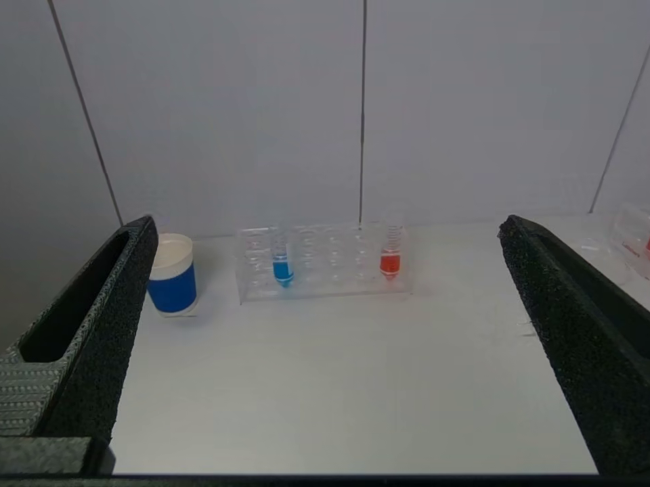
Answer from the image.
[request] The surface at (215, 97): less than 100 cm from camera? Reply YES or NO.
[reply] YES
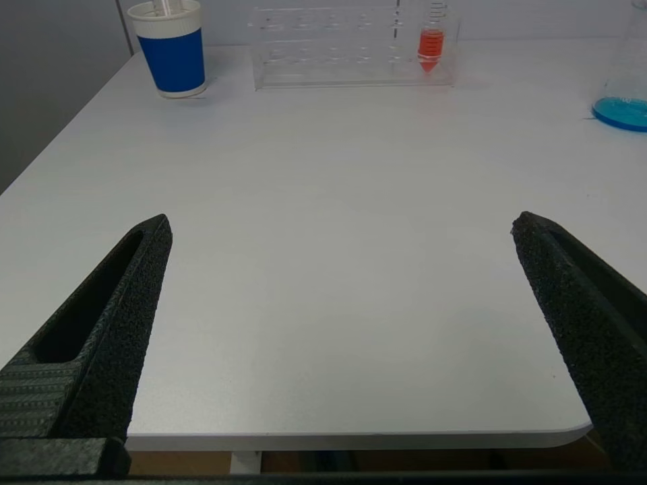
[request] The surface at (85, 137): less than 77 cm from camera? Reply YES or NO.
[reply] YES
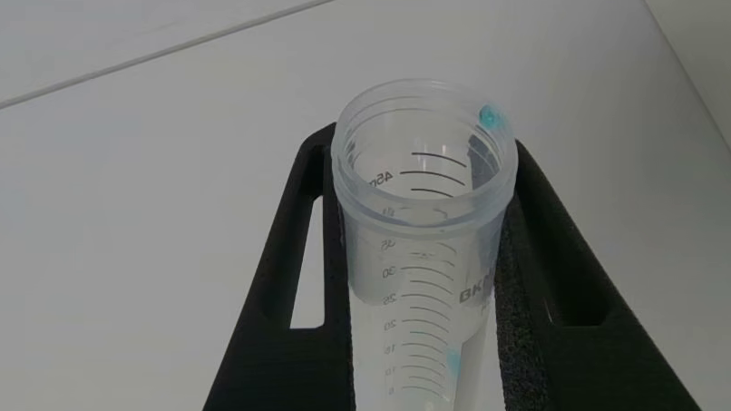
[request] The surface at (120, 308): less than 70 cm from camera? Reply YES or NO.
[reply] YES
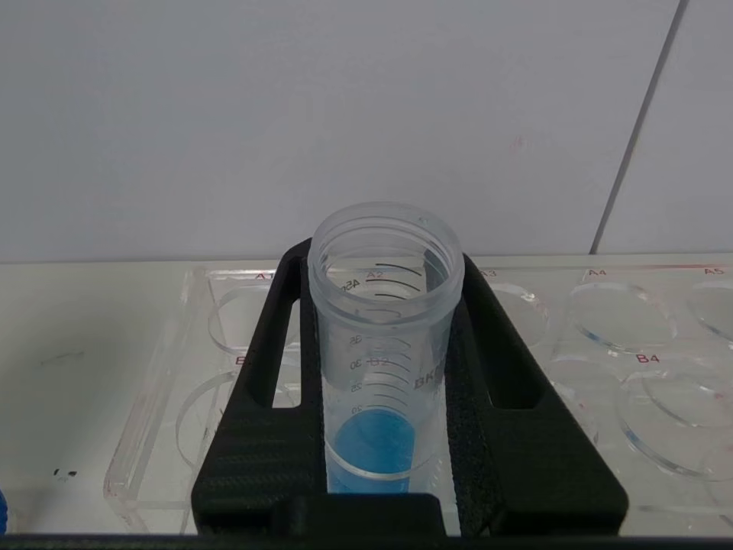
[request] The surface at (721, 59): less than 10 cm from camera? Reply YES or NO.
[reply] NO
